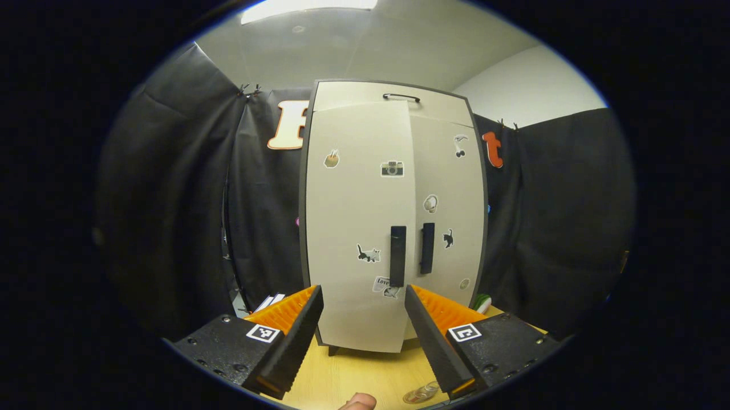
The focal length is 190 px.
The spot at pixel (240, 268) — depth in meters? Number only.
0.653

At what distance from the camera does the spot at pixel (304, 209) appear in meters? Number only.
0.404

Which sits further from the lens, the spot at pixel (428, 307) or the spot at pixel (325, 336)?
spot at pixel (325, 336)

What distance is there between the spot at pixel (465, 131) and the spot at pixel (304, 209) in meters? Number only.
0.511

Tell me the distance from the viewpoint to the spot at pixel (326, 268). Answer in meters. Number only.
0.381

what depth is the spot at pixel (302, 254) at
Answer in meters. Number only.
0.401

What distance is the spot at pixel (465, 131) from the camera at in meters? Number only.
0.434

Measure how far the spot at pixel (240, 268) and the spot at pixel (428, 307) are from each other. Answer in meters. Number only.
0.855

